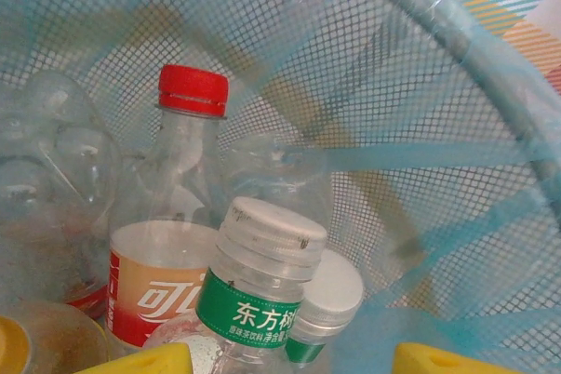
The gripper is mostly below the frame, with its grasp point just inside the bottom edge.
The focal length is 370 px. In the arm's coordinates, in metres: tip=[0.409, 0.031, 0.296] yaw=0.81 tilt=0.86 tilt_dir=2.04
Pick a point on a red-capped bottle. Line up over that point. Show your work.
Red-capped bottle: pixel (163, 223)
Where the gripper would land: (246, 360)
Error right in the picture ≈ -0.033 m
Error up in the picture ≈ 0.058 m
Picture right, in the arm's axes = (cos(yaw), sin(yaw)) = (cos(0.81), sin(0.81)) = (0.689, 0.724)
Picture up, in the arm's axes = (-sin(yaw), cos(yaw)) = (-0.724, 0.689)
Move = error right × picture right + error up × picture up = -0.033 × (0.689, 0.724) + 0.058 × (-0.724, 0.689) = (-0.065, 0.016) m
Goal = tip + move = (0.409, 0.031) + (-0.065, 0.016) = (0.344, 0.047) m
Distance to move = √((-0.065)² + 0.016²) = 0.067 m
Lined up to begin with (within 0.02 m)? 0.067 ≥ 0.02, so no
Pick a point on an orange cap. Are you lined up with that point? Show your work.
Orange cap: pixel (12, 340)
Where the gripper would land: (246, 360)
Error right in the picture ≈ -0.080 m
Error up in the picture ≈ 0.007 m
Picture right, in the arm's axes = (cos(yaw), sin(yaw)) = (cos(0.81), sin(0.81)) = (0.689, 0.724)
Picture up, in the arm's axes = (-sin(yaw), cos(yaw)) = (-0.724, 0.689)
Move = error right × picture right + error up × picture up = -0.080 × (0.689, 0.724) + 0.007 × (-0.724, 0.689) = (-0.060, -0.053) m
Goal = tip + move = (0.409, 0.031) + (-0.060, -0.053) = (0.349, -0.022) m
Distance to move = √((-0.060)² + (-0.053)²) = 0.080 m
Lined up (within 0.02 m)? 0.080 ≥ 0.02, so no
